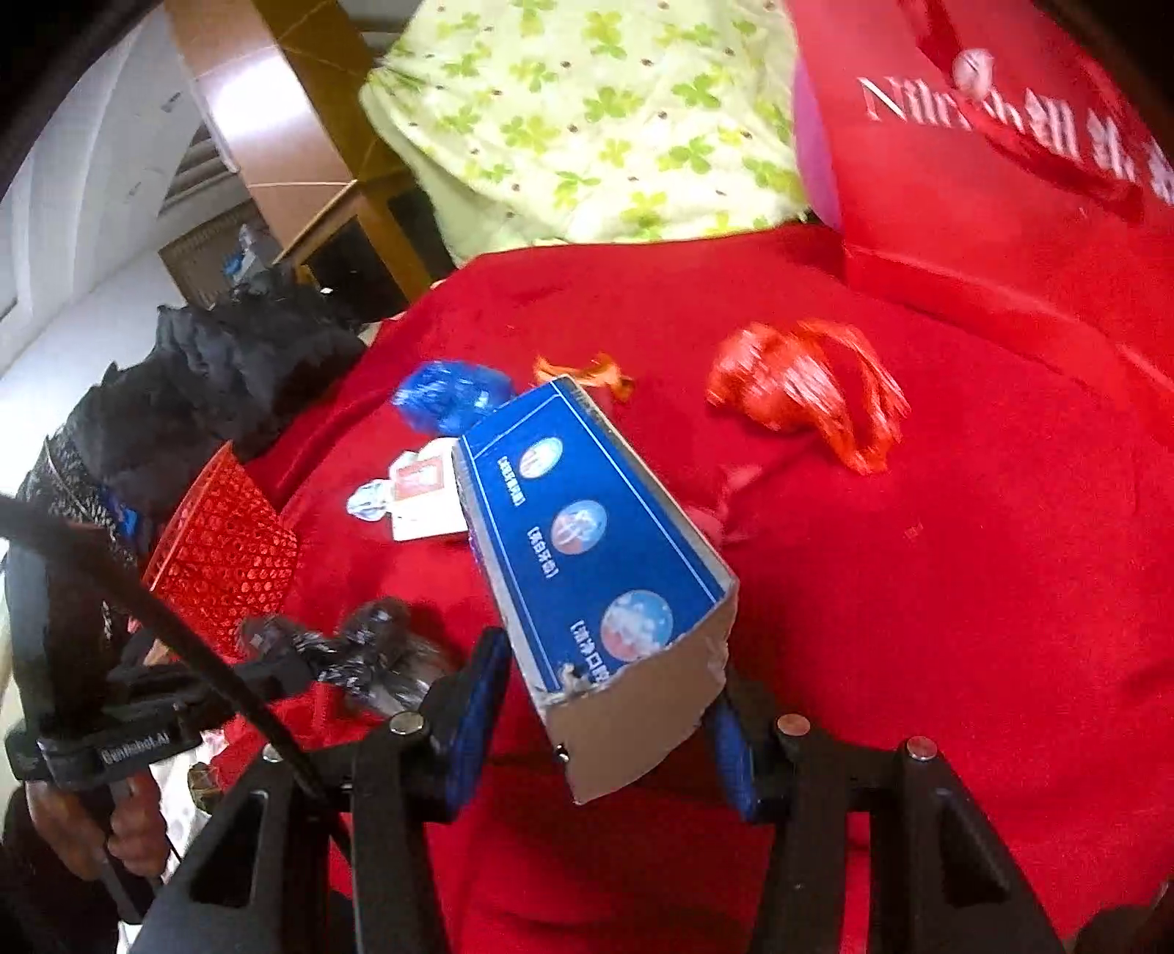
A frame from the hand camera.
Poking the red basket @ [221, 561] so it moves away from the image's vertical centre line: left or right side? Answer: right
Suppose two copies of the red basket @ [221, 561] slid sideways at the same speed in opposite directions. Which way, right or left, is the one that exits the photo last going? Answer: right
